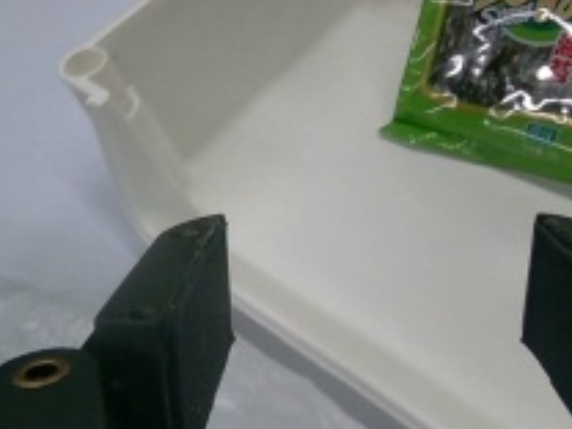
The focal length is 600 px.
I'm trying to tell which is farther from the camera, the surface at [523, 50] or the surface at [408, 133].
the surface at [408, 133]
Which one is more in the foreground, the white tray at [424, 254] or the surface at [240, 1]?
the white tray at [424, 254]
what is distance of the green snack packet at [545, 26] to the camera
approx. 236mm
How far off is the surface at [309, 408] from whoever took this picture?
approx. 213mm
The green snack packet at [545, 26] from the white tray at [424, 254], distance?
approx. 105mm
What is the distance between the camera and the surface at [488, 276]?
approx. 232mm
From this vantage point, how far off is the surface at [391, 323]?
approx. 230mm
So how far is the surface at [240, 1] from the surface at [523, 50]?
approx. 130mm
